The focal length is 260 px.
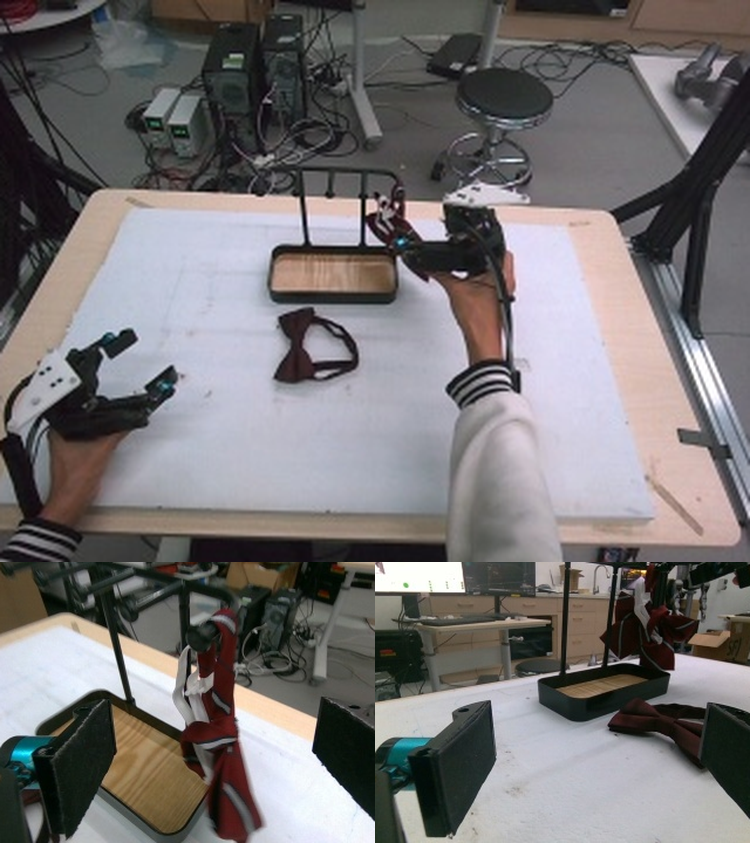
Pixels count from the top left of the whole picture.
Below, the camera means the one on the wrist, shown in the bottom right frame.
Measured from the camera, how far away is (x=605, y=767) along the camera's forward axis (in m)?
0.222

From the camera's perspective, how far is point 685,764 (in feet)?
0.736

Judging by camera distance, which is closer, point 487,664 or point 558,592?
point 487,664

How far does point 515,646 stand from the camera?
283.5cm

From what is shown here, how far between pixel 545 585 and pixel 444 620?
5.518 feet

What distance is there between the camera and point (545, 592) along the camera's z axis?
279.6 centimetres

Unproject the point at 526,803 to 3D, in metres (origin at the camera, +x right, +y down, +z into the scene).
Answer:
(-0.025, 0.073, 0.183)

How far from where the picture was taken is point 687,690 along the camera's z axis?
413 mm

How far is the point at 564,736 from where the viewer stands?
27.1cm

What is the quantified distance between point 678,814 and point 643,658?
30.8 cm

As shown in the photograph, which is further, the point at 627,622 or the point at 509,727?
the point at 627,622

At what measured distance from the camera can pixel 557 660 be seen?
1566mm

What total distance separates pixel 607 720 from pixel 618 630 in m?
0.191

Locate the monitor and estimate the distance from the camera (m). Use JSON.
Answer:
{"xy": [405, 576], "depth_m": 1.389}

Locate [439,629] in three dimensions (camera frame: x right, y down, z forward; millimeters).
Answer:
(-605, -359, 1264)

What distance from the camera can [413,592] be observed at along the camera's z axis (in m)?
1.434

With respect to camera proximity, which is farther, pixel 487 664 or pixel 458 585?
pixel 487 664

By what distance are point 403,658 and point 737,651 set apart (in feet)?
9.872

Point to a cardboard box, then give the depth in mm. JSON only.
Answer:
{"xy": [713, 644], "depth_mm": 1999}
